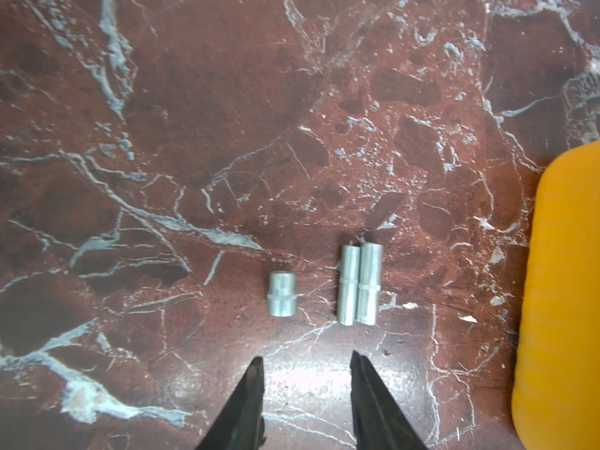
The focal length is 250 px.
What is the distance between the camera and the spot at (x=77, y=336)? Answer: Approx. 14.4 centimetres
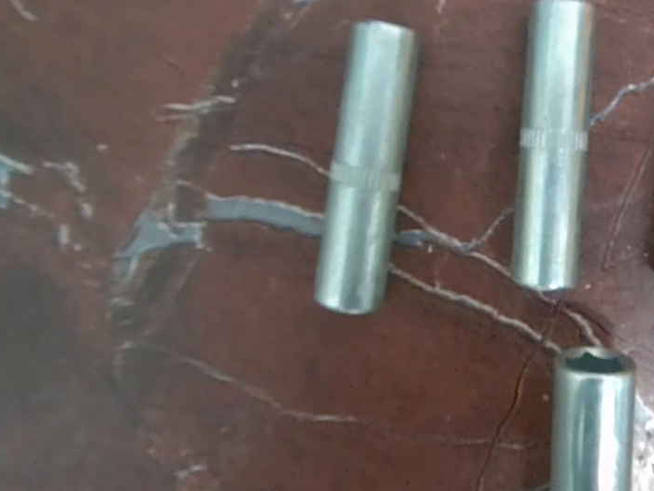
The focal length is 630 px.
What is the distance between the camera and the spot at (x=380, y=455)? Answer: Approx. 12.4 centimetres
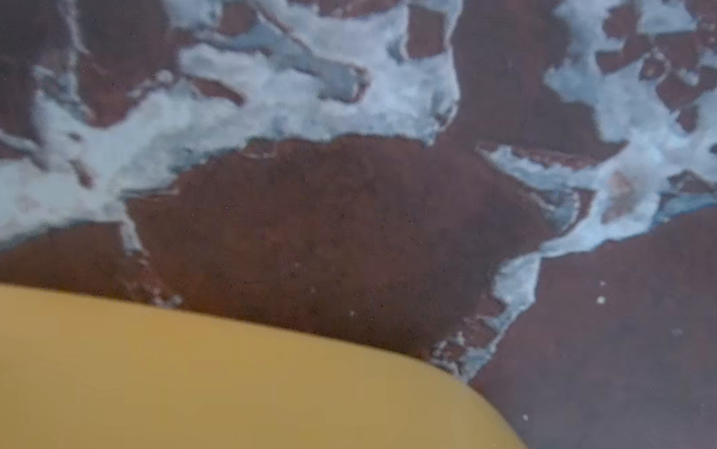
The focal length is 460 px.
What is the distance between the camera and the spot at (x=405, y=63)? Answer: Approx. 8.4 centimetres
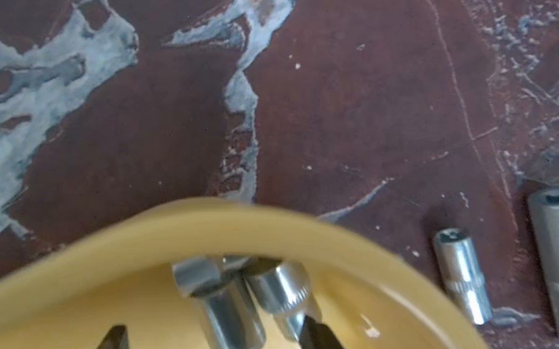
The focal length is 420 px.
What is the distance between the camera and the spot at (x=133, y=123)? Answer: Approx. 11.8 centimetres
